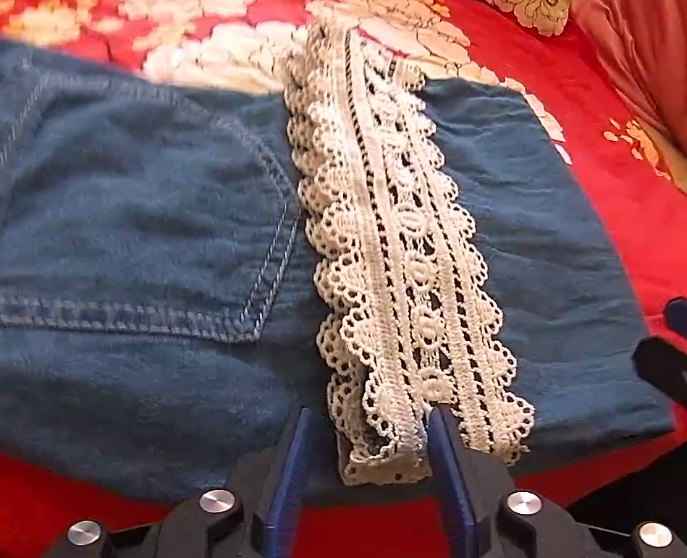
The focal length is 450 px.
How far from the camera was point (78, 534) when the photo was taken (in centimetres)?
6.0

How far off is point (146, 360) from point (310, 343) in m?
0.048

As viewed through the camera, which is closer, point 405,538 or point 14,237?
point 14,237

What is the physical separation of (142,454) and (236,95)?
0.148 metres

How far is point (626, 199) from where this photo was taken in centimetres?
30.7

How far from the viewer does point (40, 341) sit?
0.085 metres

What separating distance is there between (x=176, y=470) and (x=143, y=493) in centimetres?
1.0

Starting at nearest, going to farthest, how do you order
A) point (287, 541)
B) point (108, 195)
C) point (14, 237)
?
point (287, 541) → point (14, 237) → point (108, 195)

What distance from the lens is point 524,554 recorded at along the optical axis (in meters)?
0.061

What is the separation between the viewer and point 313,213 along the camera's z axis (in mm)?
151

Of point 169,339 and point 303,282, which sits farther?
point 303,282

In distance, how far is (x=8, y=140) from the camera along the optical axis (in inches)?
3.88

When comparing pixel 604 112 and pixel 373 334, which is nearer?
pixel 373 334

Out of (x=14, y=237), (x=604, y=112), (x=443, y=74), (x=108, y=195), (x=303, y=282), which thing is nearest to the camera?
(x=14, y=237)

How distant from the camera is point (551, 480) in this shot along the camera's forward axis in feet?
0.528

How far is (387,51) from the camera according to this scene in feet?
1.009

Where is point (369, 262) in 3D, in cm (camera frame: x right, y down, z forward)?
(0.8, -0.5, 13.6)

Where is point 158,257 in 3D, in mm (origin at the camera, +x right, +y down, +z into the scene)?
(-51, -7, 116)

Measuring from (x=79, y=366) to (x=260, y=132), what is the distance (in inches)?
4.46

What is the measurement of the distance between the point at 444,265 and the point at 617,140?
0.365m

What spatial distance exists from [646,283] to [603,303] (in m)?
0.079

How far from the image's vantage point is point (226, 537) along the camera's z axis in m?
0.067

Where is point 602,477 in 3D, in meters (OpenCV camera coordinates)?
(0.131, 0.099, 0.182)
